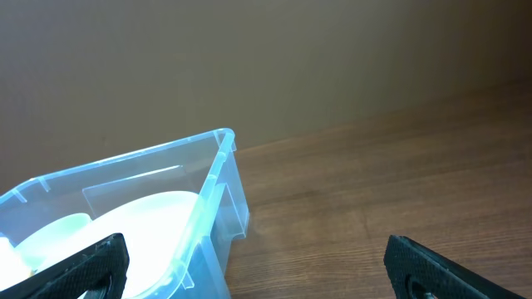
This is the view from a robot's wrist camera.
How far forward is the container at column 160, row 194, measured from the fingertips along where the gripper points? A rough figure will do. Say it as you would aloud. twenty-six centimetres
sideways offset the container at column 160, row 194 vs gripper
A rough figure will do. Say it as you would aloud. left by sixteen centimetres
